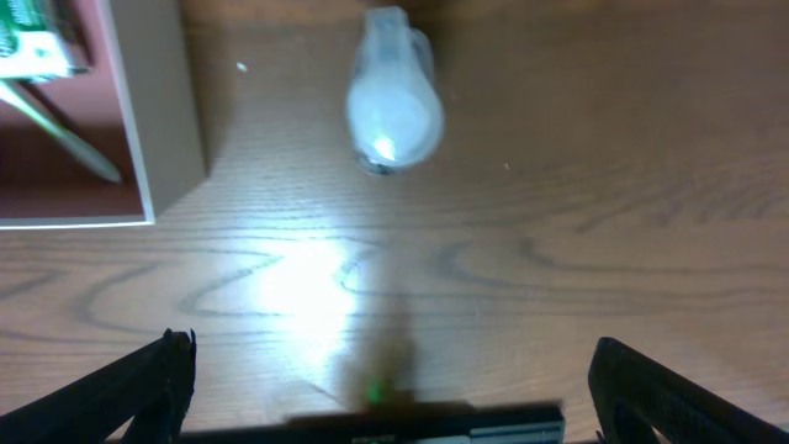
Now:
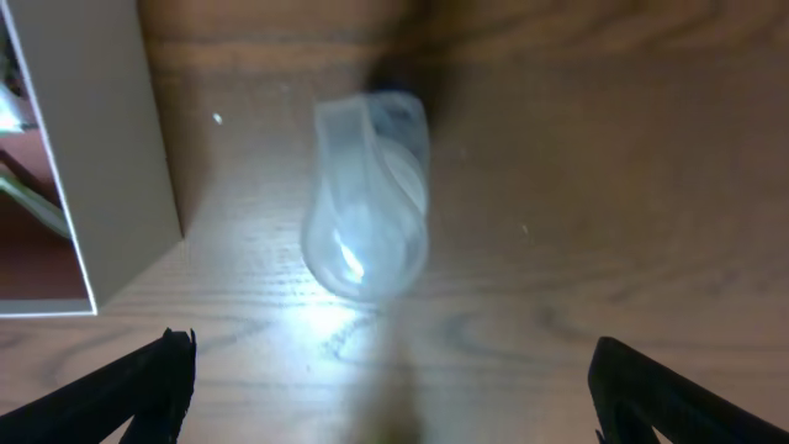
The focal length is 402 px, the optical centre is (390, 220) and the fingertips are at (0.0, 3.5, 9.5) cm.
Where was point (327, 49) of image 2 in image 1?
[339, 5]
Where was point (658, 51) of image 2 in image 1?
[616, 10]
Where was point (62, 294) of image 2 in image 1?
[114, 212]
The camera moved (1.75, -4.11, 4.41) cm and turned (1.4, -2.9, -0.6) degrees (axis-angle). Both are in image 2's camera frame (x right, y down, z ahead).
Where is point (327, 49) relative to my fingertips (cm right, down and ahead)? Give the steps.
Same point in image 1: (339, 5)
Lens distortion: small
With the camera's turn undone = (339, 5) rotated by (-1.4, 2.9, 0.6) degrees = (362, 18)
Parallax in x = 362 - 327 = 35 px
Pixels from centre = 362 - 390 = -28 px
Depth = (focal length × move right - pixels from centre × move ahead) / parallax = (402 × 1.75 - (-28) × 4.41) / 35 = (703.5 - (-123.48)) / 35 = 826.98 / 35 = 23.6 cm
Right of the camera = (x - centre x) × depth / focal length = (327 - 390) × 23.6 / 402 = -3.7 cm
Down from the camera = (y - centre y) × depth / focal length = (49 - 220) × 23.6 / 402 = -10.0 cm
Offset = (right, down, depth) - fingertips = (-3.7, -10.0, 23.6) - (0.0, 3.5, 9.5) = (-3.7, -13.5, 14.1) cm
Would the fingertips close on that exact spot? no
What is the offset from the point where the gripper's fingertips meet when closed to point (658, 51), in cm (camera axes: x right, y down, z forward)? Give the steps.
Same point in image 1: (616, 10)
Lens distortion: small
With the camera's turn undone = (616, 10) rotated by (-1.4, 2.9, 0.6) degrees = (643, 19)
Parallax in y = 19 - 51 = -32 px
Pixels from centre = 19 - 220 = -201 px
Depth = (focal length × move down - pixels from centre × move ahead) / parallax = (402 × (-4.11) - (-201) × 4.41) / (-32) = (-1652.22 - (-886.41)) / (-32) = -765.81 / (-32) = 23.9 cm
Right of the camera ≈ 16.2 cm
Down from the camera ≈ -10.2 cm
Offset = (right, down, depth) - fingertips = (16.2, -10.2, 23.9) - (0.0, 3.5, 9.5) = (16.2, -13.7, 14.4) cm
Would the fingertips close on that exact spot? no
